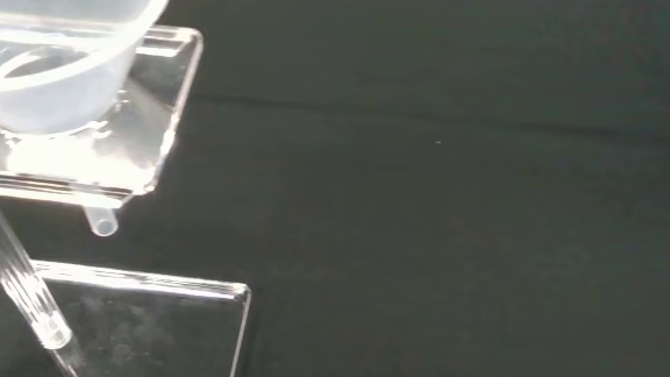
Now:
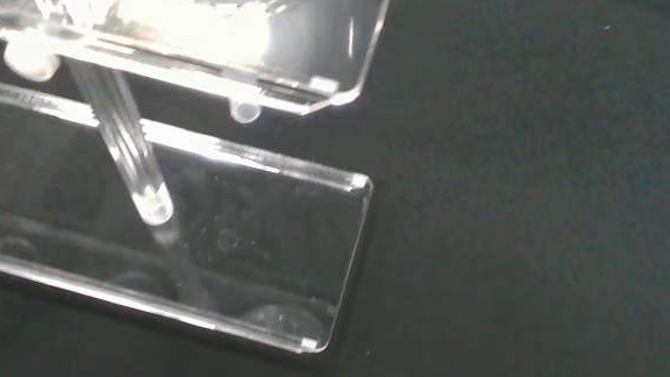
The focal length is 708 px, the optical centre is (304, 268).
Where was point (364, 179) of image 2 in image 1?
[243, 287]
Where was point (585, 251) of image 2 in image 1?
[443, 326]
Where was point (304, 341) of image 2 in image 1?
out of view
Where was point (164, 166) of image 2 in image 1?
[59, 296]
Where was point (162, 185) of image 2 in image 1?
[55, 311]
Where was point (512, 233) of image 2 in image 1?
[378, 317]
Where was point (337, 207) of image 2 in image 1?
[220, 313]
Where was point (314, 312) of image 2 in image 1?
out of view
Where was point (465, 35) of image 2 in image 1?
[323, 161]
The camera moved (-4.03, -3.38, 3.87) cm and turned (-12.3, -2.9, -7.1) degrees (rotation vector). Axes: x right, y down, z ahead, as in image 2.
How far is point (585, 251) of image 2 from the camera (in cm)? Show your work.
Same point in image 1: (443, 326)
Lens distortion: small
With the camera's turn undone = (443, 326) rotated by (12.3, 2.9, 7.1) degrees = (482, 193)
Disparity in x = 482 - 585 = -103 px
Pixels from centre = 482 - 304 = 178 px
Depth = (focal length · move right - pixels from centre · move ahead) / disparity = (708 · (-4.03) - 178 · 3.87) / (-103) = (-2853.24 - 688.86) / (-103) = -3542.1 / (-103) = 34.4 cm
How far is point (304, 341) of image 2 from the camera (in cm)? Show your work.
Same point in image 1: out of view, so can't triangulate
Depth by eye ≈ 33.3 cm
